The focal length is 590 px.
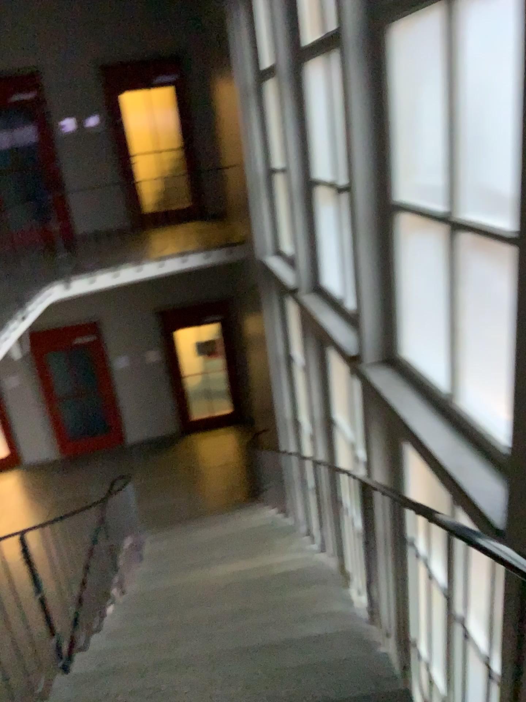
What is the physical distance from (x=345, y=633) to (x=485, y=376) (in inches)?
63.0

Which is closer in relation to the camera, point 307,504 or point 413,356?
point 413,356

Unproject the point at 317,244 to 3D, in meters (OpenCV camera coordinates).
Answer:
(0.45, -0.80, 4.77)

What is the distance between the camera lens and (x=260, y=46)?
14.9 feet

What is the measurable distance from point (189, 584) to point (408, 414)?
8.21 ft

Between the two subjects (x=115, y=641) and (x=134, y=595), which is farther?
(x=134, y=595)

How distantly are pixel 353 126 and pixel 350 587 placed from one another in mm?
2526

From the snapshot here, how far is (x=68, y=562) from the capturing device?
10.2ft

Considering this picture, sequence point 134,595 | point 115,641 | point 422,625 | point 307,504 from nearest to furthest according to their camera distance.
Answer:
1. point 115,641
2. point 422,625
3. point 134,595
4. point 307,504

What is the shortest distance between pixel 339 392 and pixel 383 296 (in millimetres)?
822

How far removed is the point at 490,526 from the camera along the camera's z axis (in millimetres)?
2086

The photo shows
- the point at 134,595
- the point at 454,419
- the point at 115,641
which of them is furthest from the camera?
the point at 134,595

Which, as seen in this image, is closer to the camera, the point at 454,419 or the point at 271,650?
the point at 454,419

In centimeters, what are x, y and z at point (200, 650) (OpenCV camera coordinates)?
(-32, 159, 306)

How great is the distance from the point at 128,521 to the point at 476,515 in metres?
3.32

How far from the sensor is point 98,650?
323cm

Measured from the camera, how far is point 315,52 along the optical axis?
3549mm

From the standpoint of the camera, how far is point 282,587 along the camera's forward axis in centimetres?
396

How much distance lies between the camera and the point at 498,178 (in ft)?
6.44

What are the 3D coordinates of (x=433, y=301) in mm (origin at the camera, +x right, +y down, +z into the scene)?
(758, -185, 2607)

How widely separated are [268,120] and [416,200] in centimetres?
209

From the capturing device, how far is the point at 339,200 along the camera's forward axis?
173 inches

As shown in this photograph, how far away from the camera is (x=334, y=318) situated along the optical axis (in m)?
3.94
